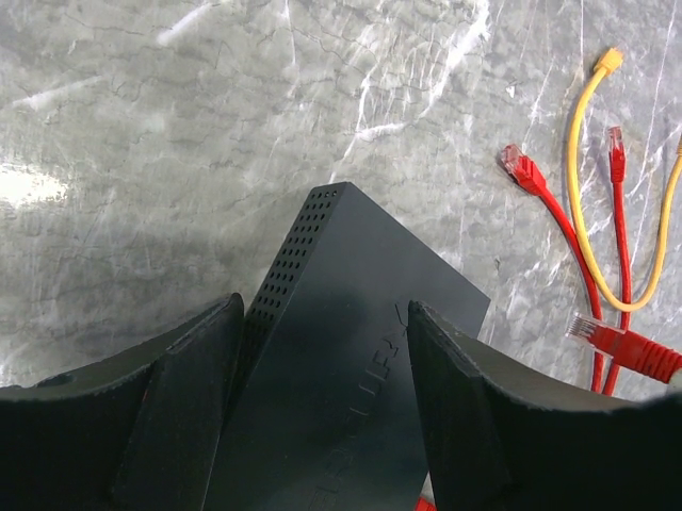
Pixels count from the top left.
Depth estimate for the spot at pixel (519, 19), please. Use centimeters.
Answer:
Maybe 24.8 cm.
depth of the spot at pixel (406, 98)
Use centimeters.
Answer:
I'd estimate 19.8 cm.
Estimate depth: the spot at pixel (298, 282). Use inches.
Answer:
5.4 in, roughly.
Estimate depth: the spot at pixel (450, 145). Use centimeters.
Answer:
The spot at pixel (450, 145) sits about 21.6 cm away.
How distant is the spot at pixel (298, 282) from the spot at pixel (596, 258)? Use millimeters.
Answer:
Roughly 274 mm in a straight line.
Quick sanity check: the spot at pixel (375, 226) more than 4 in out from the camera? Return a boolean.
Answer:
true
